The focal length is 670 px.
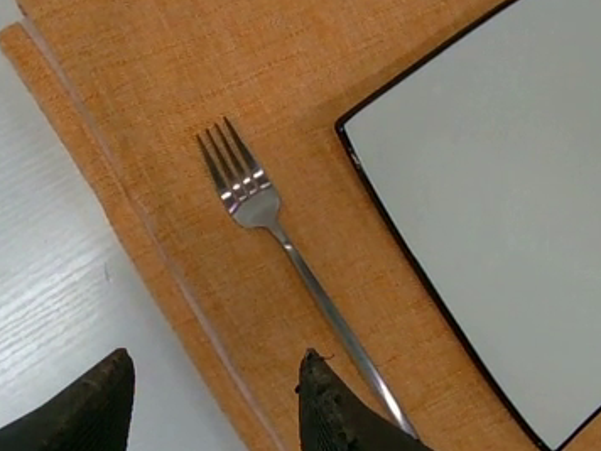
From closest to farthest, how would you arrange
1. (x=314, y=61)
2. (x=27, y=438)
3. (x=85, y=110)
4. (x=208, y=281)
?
(x=27, y=438), (x=85, y=110), (x=208, y=281), (x=314, y=61)

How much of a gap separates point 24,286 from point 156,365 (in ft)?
0.258

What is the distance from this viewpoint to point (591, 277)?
37.8 cm

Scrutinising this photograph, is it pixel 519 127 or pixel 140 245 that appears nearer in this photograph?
pixel 140 245

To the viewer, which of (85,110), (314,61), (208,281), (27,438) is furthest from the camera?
(314,61)

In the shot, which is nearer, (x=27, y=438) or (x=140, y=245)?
(x=27, y=438)

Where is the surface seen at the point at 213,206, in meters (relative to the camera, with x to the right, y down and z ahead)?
(-0.045, -0.009, 0.340)

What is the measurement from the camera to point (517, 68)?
0.374 meters

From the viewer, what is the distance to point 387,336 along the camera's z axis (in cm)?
35.7

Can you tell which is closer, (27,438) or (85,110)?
(27,438)

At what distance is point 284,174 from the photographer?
35.1cm

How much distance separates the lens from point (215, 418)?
344mm

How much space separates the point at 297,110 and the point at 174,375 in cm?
15.3

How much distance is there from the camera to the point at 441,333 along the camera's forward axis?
0.364m

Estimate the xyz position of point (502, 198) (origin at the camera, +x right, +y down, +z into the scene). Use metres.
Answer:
(0.107, -0.014, 0.369)

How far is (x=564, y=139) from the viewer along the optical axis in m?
0.380

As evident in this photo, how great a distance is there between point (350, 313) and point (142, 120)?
0.145 meters

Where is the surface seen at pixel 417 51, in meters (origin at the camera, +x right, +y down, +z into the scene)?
(0.062, -0.093, 0.374)

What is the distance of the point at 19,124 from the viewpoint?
12.92 inches

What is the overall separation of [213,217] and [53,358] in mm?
110

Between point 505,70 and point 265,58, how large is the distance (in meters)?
0.129

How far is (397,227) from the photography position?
350 millimetres
